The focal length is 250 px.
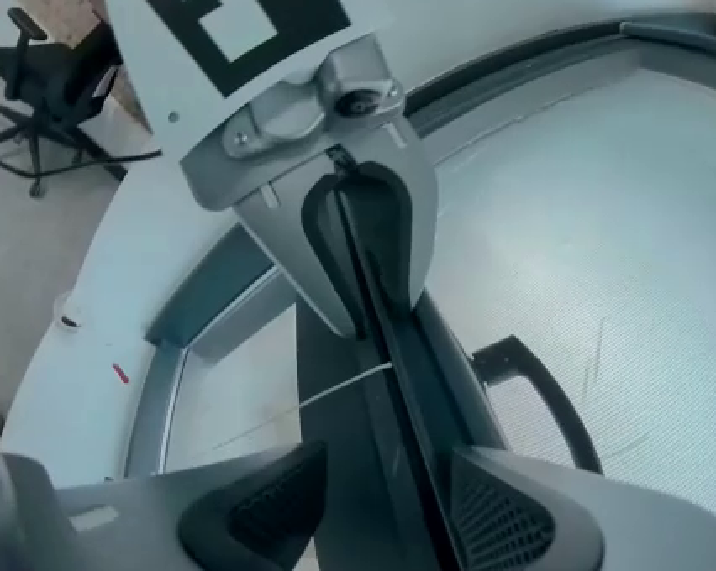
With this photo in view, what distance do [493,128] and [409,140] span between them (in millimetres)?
389

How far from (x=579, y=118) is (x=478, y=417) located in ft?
1.588

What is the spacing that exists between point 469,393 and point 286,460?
0.249ft

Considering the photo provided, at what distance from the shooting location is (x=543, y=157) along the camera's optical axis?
274 millimetres

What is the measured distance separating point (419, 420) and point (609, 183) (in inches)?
12.35

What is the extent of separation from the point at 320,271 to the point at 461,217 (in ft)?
0.754

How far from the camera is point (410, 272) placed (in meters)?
0.144

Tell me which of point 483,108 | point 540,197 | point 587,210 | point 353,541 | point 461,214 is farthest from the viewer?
point 483,108

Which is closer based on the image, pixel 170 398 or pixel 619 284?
pixel 619 284

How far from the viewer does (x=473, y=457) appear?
0.212 ft

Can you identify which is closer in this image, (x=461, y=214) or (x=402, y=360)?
(x=402, y=360)

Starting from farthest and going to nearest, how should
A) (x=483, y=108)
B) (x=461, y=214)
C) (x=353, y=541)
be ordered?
(x=483, y=108)
(x=461, y=214)
(x=353, y=541)

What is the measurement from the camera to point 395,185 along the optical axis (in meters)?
0.136

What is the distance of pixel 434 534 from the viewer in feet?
0.221

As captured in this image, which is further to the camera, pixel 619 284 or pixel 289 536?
pixel 619 284

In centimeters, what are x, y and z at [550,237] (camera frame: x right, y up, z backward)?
(18.1, 5.1, -20.2)

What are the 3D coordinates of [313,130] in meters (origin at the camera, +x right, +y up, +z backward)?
(-0.021, 0.069, -0.106)

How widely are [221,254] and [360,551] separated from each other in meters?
0.581

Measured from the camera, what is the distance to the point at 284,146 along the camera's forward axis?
10.9cm

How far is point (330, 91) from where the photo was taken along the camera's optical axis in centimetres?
9.6

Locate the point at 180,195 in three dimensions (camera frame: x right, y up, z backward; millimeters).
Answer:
(-364, 191, -469)

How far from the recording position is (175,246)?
529 mm

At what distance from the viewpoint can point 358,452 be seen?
10.3 cm
